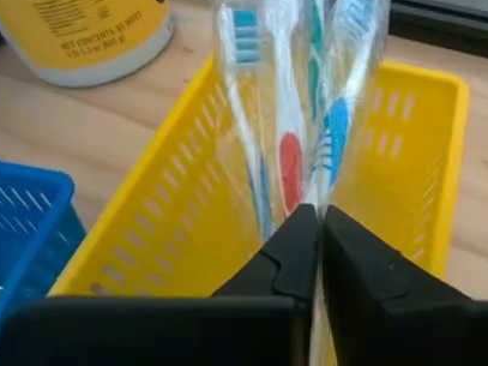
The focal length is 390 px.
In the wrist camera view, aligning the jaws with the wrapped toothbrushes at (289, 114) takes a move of 0.9 cm left and 1.8 cm up.
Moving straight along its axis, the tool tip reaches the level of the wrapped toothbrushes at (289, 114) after 4.5 cm.
